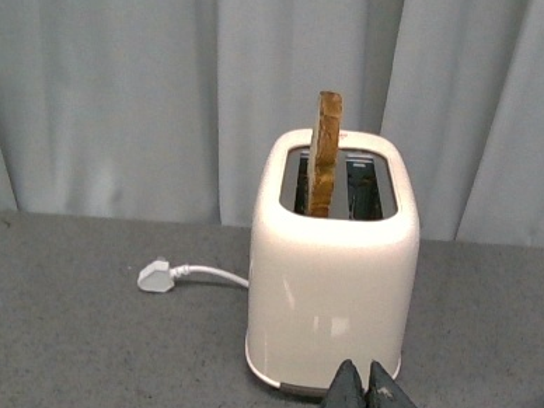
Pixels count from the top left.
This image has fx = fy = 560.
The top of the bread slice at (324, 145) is 0.237 metres above the work surface.
